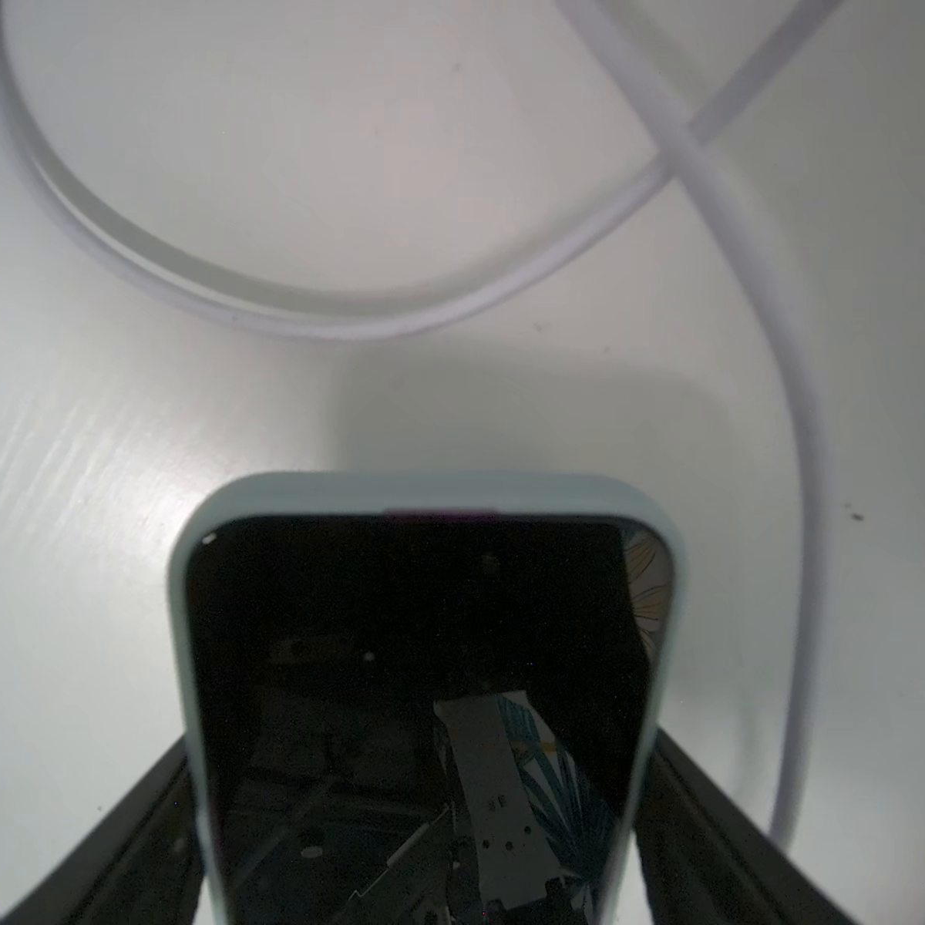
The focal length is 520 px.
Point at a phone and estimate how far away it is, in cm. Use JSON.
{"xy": [358, 814], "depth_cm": 8.3}
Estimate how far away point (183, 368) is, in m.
0.11
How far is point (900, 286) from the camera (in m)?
0.10
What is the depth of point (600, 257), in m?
0.10
